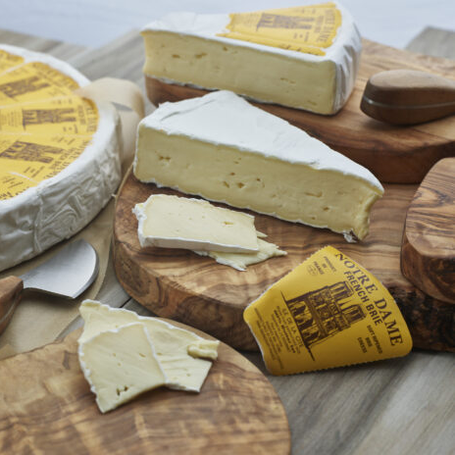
Can I get the width of the yellow cheese wrapper at (327,317), in mm? Roughly is fine.
84 mm
What's the minimum gripper opening that fits around the large brie wedge at (253,164), in mm? Roughly is fine.
60 mm
Depth of the olive wood serving board at (360,127) from the viewer, in mm? Roughly is fine.
643 mm
